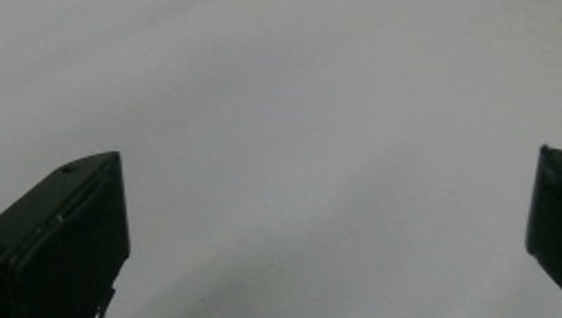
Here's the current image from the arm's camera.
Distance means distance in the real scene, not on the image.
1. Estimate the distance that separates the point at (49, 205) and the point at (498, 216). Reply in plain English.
The vector from the point at (49, 205) to the point at (498, 216) has a length of 127 millimeters.
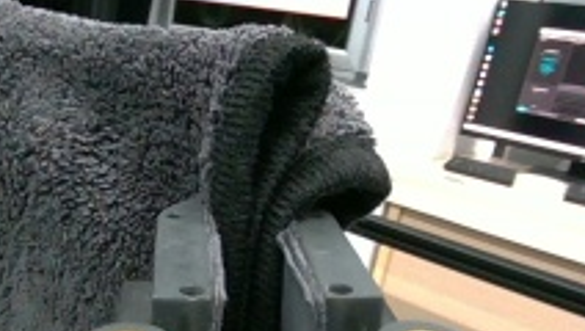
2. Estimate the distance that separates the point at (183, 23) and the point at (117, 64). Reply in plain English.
The vector from the point at (183, 23) to the point at (117, 64) has a length of 1534 millimeters.
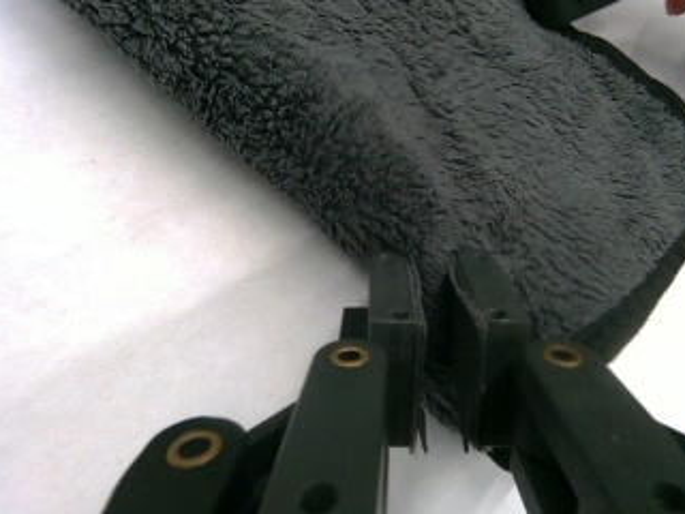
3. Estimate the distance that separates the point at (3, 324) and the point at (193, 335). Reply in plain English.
The vector from the point at (3, 324) to the point at (193, 335) has a length of 35 millimeters.
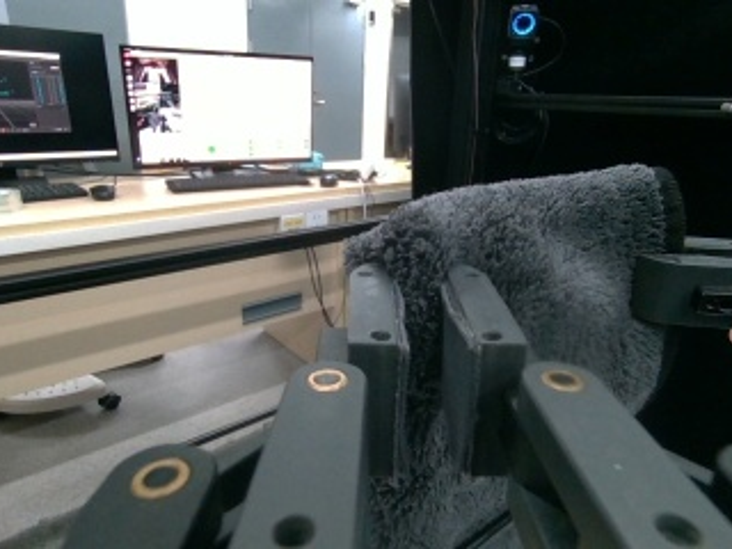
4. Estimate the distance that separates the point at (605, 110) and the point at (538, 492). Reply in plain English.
The vector from the point at (605, 110) to the point at (538, 492) has a length of 1336 millimeters.
